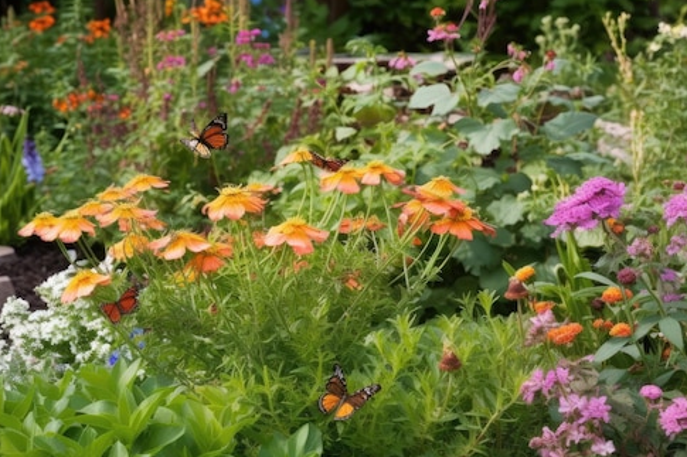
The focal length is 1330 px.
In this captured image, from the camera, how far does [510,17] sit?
944 cm

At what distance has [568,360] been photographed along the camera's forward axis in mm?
2592

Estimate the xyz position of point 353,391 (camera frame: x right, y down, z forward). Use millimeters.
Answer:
(19, 313, 2552)

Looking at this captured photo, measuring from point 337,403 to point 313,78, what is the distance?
280cm

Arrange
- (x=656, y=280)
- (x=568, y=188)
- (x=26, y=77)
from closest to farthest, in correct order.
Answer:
(x=656, y=280) < (x=568, y=188) < (x=26, y=77)

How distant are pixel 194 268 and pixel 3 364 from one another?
710mm

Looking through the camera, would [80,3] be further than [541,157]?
Yes

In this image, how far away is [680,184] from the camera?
9.85ft

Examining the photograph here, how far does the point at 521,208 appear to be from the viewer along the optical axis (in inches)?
156

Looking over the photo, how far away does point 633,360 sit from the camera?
308cm

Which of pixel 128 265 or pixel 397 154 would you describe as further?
pixel 397 154

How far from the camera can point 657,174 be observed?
4726 mm

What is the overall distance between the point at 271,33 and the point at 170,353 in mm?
5051

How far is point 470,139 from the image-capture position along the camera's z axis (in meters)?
4.06

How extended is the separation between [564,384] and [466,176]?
5.78 feet

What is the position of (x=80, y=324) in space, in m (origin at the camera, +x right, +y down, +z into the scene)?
(-0.66, 0.24, 3.31)

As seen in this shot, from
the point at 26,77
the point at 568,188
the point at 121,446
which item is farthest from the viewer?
the point at 26,77

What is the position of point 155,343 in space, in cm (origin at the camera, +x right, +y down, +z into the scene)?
(-38, 23, 269)

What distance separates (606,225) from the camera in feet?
9.23

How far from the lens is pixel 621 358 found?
3.10 metres

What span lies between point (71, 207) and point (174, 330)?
95.5 inches

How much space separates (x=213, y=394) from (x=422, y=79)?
245cm

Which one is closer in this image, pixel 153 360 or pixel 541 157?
pixel 153 360
